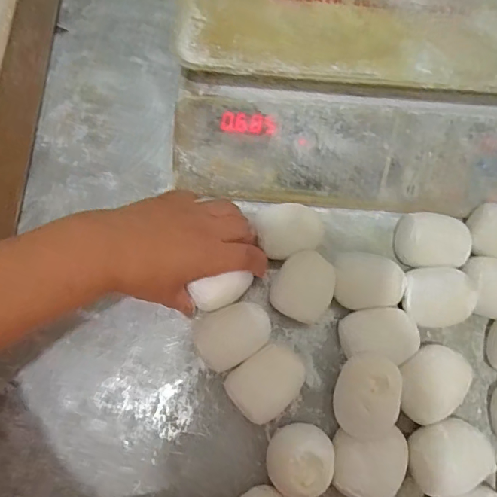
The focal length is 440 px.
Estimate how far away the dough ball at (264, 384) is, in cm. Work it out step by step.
Opposite edges: (236, 407), (300, 358)
Physical size ≈ 6.8 cm
Size in pixels = √((300 - 236)² + (407 - 358)²) = 81 px
Depth = focal length · physical size / size in pixels = 440 · 6.8 / 81 = 36.9 cm
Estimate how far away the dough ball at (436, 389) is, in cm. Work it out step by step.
Opposite edges: (432, 343), (432, 424)
Physical size ≈ 6.8 cm
Size in pixels = 424 - 343 = 81 px
Depth = focal length · physical size / size in pixels = 440 · 6.8 / 81 = 36.9 cm
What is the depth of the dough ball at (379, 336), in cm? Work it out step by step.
Opposite edges: (338, 335), (420, 335)
Physical size ≈ 7.1 cm
Size in pixels = 420 - 338 = 82 px
Depth = focal length · physical size / size in pixels = 440 · 7.1 / 82 = 38.1 cm
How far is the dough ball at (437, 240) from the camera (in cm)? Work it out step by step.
Opposite edges: (393, 240), (471, 240)
Physical size ≈ 7.1 cm
Size in pixels = 471 - 393 = 78 px
Depth = focal length · physical size / size in pixels = 440 · 7.1 / 78 = 40.1 cm
